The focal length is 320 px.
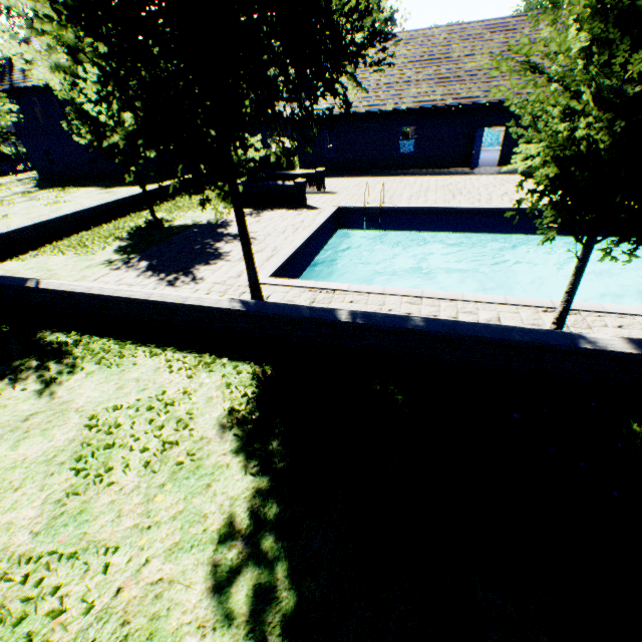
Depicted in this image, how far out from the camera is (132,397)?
16.5ft

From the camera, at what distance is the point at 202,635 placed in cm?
264

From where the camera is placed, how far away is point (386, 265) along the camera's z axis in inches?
574

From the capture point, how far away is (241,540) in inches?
127

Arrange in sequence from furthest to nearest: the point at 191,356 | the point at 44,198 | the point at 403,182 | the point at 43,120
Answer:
the point at 43,120
the point at 44,198
the point at 403,182
the point at 191,356

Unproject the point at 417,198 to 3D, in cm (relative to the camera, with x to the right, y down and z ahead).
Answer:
(446, -566, 1478)

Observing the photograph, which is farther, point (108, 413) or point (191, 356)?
point (191, 356)

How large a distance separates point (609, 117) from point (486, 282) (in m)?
9.11

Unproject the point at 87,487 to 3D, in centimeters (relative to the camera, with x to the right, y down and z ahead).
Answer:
(-276, 196, 380)

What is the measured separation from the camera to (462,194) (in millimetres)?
14844

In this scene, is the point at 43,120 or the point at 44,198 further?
the point at 43,120

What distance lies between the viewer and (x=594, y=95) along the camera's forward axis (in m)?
3.43

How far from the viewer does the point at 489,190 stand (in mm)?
15180

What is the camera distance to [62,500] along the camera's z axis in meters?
3.70

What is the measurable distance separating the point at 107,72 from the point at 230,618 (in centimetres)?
571

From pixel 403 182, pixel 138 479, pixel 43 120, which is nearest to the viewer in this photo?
pixel 138 479

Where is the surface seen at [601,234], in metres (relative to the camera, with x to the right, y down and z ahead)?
(10.47, -3.24, 11.99)

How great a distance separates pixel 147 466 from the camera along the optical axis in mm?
3990

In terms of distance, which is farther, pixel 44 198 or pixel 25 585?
pixel 44 198

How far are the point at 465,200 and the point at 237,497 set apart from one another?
14.5 m

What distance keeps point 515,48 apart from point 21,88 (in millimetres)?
38385

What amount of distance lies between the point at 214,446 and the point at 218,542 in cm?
117

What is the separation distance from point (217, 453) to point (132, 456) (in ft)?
3.61
